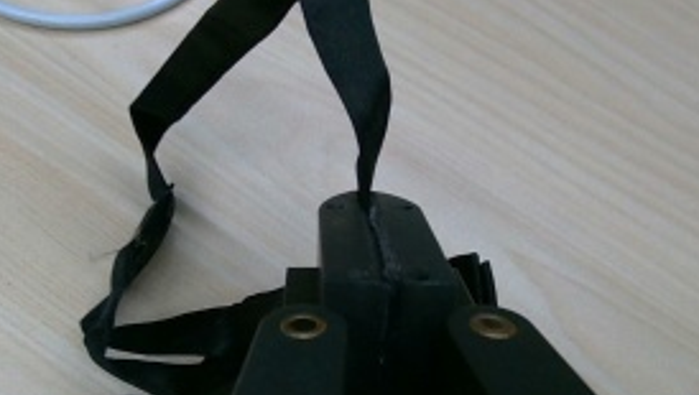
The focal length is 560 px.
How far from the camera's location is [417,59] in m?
0.24

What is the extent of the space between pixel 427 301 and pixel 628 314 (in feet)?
0.56

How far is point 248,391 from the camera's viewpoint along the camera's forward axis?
60 millimetres

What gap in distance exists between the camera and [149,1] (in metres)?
0.22

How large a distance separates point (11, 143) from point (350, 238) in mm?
158

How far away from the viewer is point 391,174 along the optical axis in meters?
0.22

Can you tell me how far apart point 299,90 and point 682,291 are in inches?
6.81

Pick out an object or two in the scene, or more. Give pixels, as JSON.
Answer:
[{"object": "black fabric strap", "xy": [338, 14]}]

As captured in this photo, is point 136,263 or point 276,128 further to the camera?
point 276,128

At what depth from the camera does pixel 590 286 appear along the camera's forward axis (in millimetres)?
221

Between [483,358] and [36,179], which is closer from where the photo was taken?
[483,358]

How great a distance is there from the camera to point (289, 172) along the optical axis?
21.1 cm

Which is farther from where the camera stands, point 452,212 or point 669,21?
point 669,21

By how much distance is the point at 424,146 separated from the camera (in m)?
0.23

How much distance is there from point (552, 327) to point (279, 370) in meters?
0.17

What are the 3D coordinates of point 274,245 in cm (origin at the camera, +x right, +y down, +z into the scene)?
(-2.8, 1.8, 20.0)

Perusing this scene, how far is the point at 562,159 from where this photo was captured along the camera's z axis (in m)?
0.24

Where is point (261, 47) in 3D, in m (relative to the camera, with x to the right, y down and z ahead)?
(-0.036, -0.061, 0.225)
